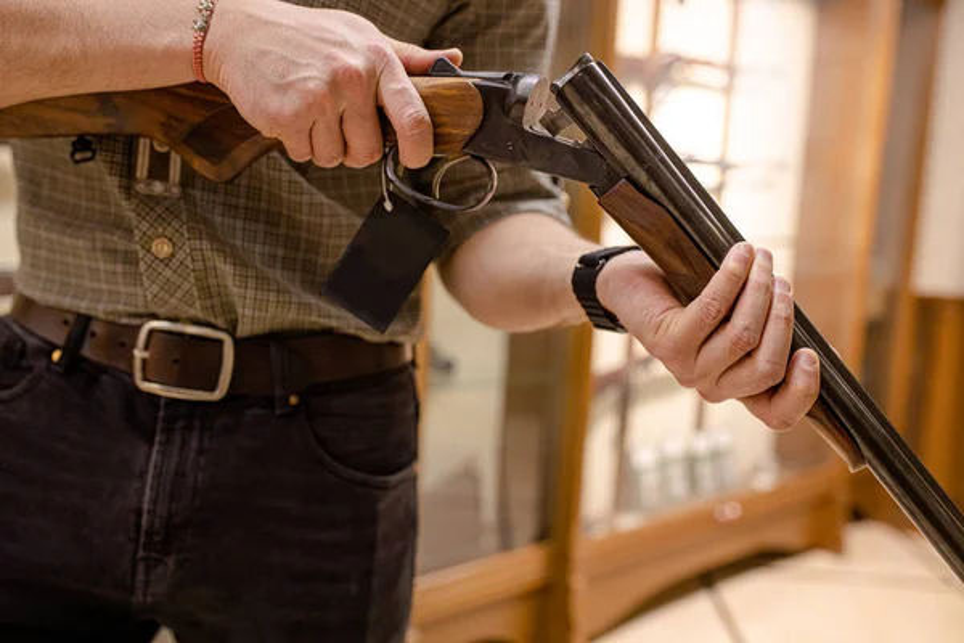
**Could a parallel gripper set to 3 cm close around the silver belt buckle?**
no

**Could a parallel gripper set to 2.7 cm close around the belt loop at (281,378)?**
yes

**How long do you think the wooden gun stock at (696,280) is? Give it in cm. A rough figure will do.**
The span of the wooden gun stock at (696,280) along its longest direction is 27 cm.

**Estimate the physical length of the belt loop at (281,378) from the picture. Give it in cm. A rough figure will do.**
The physical length of the belt loop at (281,378) comes to roughly 6 cm.

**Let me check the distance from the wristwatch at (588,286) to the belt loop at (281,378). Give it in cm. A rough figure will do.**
The belt loop at (281,378) lies at a distance from the wristwatch at (588,286) of about 24 cm.

